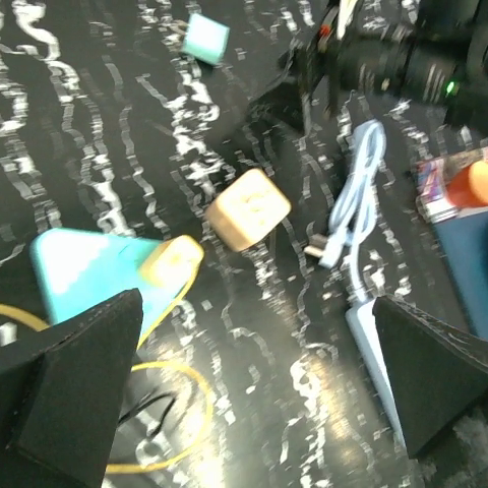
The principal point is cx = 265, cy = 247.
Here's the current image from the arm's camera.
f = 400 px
Quick one: the pale teal two-prong adapter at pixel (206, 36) relative to the gripper fingertips, in cm, axes x right, y down, z forward?
[-6.4, -25.7, 29.2]
Relative to the gripper's fingertips, what are the x, y and z of the yellow plug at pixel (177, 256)? Camera axes x right, y down, z forward; units cm.
[-6.8, -1.2, 16.5]
From the gripper camera's point of view, where exactly is the triangular power strip? Please answer with x, y, z in cm using the axes x right, y down, z forward.
[-14.5, 1.7, 31.7]
